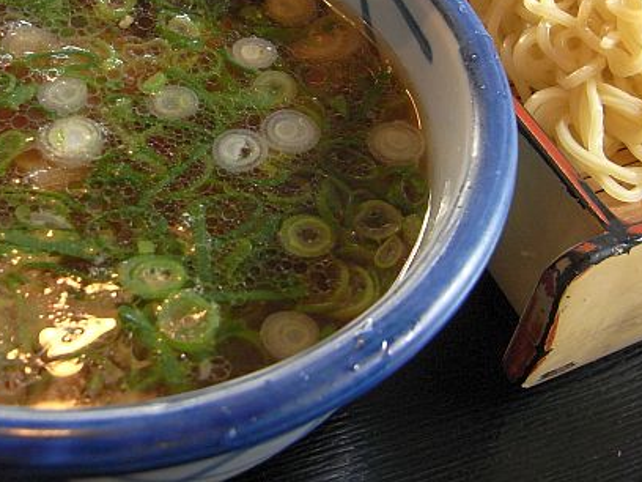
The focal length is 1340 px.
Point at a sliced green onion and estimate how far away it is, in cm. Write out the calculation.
Pixel: (151, 276)
Edges: (118, 274), (186, 276)
Apparent span = sqrt((186 - 118)^2 + (276 - 274)^2) = 68 px
Real span: about 1.3 cm
Distance = focal length * real span / apparent span = 1340 * 1.3 / 68 = 25.6 cm
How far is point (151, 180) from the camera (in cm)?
27.6
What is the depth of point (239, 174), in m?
0.282
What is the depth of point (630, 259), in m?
0.289
